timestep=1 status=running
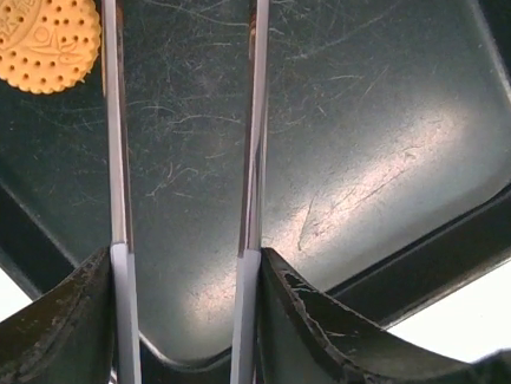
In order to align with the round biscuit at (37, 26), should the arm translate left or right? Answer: left
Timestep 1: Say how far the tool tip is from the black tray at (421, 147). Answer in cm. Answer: 14.0 cm
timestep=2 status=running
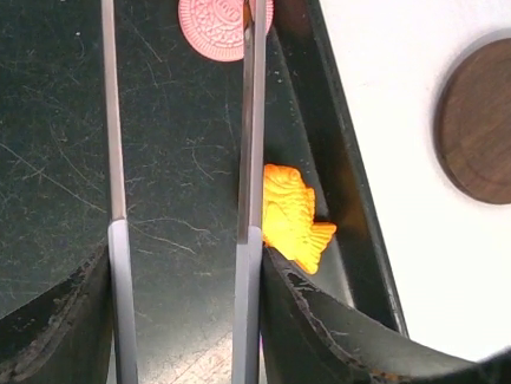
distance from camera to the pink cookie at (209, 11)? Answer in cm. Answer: 23.1 cm
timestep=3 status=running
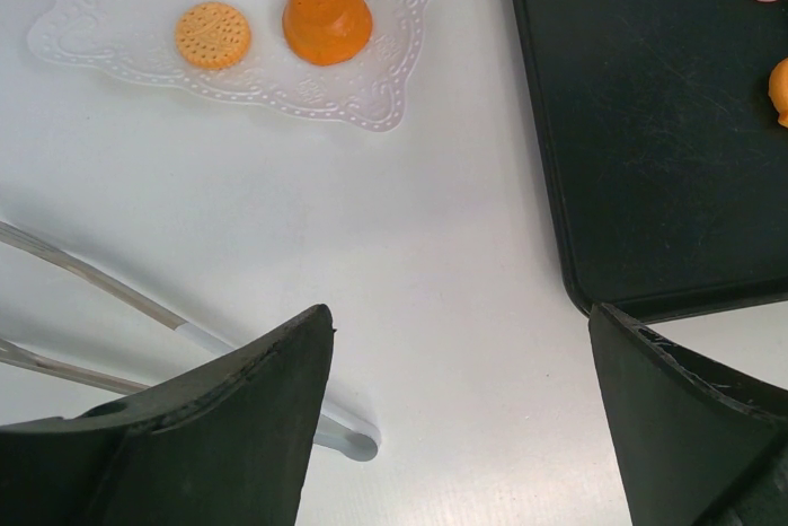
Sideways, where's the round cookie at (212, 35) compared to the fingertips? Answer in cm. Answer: left 17.0 cm
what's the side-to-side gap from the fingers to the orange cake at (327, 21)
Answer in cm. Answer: left 9.1 cm
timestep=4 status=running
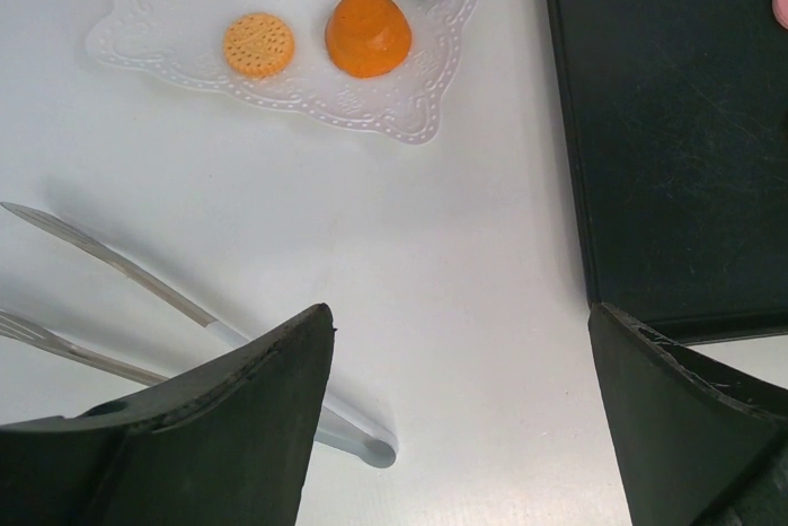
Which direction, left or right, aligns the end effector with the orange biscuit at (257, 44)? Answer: left
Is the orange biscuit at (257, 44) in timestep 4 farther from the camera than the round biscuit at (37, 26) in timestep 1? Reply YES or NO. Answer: YES
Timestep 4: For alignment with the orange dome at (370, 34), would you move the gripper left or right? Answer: left
